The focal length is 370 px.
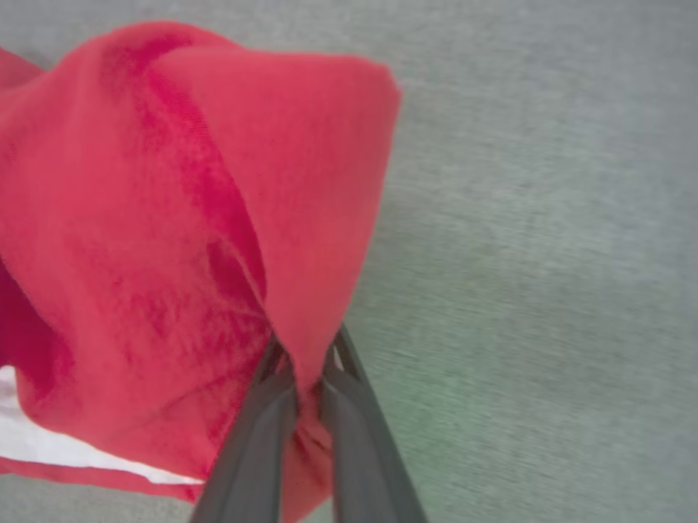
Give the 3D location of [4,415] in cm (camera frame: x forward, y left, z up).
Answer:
(13.4, 14.7, -6.7)

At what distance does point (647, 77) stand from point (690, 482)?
153 millimetres

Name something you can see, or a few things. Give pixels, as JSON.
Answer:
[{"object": "red jersey", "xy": [122, 218]}]

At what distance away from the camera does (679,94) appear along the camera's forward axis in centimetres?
15.0

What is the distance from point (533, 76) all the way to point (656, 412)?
133 mm

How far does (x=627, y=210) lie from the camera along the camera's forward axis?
14.5cm

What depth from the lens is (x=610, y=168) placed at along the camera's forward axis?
0.479 ft

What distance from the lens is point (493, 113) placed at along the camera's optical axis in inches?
5.76

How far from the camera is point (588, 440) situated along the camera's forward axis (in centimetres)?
14.1

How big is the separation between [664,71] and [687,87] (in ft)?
0.035

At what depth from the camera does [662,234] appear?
14.5cm

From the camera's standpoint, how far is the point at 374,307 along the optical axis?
14.2cm

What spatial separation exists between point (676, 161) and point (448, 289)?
0.098m

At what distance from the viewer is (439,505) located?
0.465 ft

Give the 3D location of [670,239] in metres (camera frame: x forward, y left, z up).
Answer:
(0.145, -0.117, 0.008)
